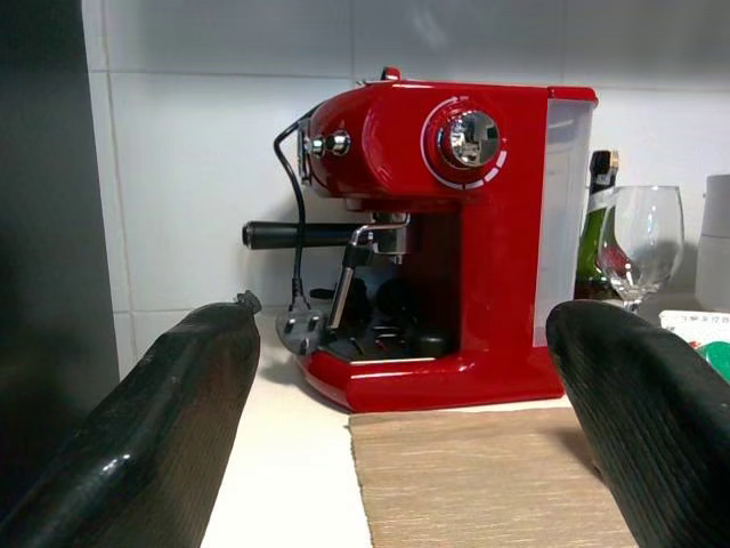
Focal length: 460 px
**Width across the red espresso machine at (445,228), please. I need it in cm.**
29 centimeters

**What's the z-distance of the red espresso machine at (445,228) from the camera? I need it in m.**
0.39 meters

